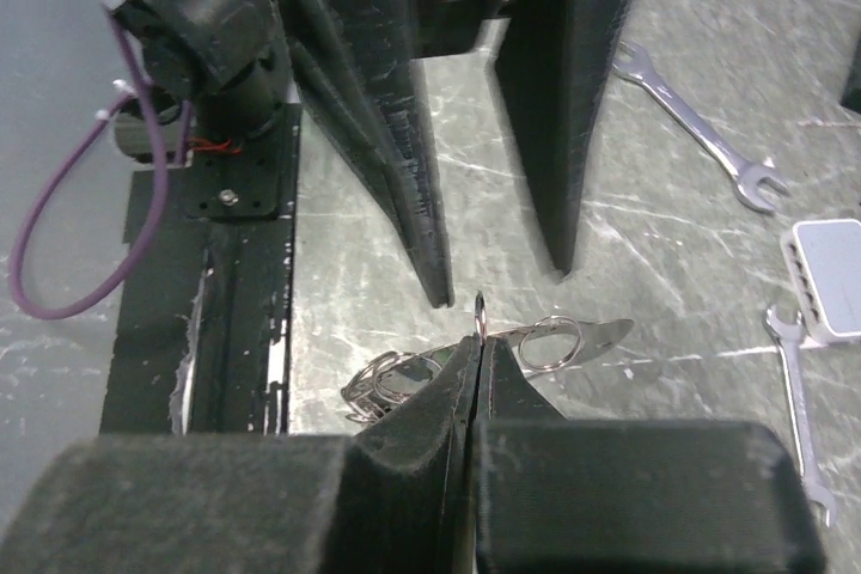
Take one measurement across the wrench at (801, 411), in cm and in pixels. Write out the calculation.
Actual size ≈ 14.1 cm
Edge pixels: (784, 322), (820, 506)
Apparent size = sqrt((820 - 784)^2 + (506 - 322)^2) = 187 px
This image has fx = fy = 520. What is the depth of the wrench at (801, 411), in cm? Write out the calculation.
Distance = focal length * actual size / apparent size = 520 * 14.1 / 187 = 39.2 cm
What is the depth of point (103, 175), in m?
0.415
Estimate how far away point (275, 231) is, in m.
0.415
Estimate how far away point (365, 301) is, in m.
0.403
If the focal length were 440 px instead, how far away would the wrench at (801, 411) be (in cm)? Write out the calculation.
Distance = focal length * actual size / apparent size = 440 * 14.1 / 187 = 33.2 cm
